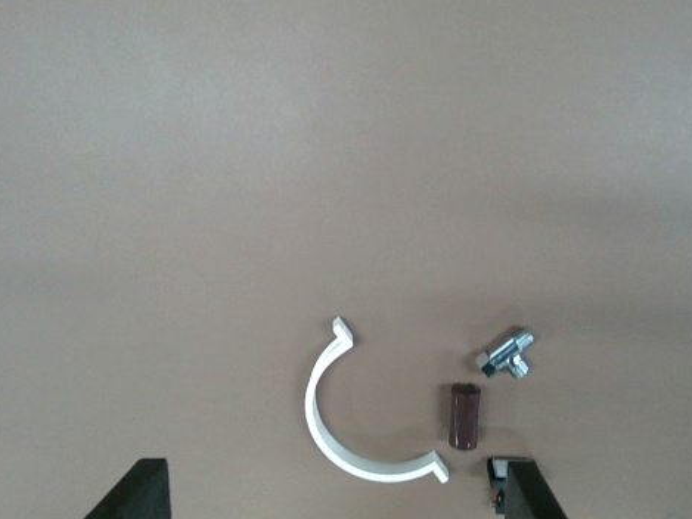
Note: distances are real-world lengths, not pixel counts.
> what is distance between the spot at column 279, row 223 and the spot at column 47, row 260
23.9 cm
> Which one is more in the foreground, the spot at column 644, row 513 or the spot at column 136, row 475?
the spot at column 136, row 475
> How far is it from the spot at column 348, row 335 over to the spot at column 644, row 513?
37.3 cm
> Say how far the spot at column 204, row 218 is from the spot at column 136, row 475.
43.7 cm
